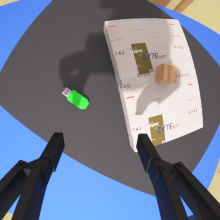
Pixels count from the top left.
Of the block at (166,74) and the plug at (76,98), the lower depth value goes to the block.
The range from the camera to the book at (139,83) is 18.0 cm.
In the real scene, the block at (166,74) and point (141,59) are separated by 4.2 cm, point to point.
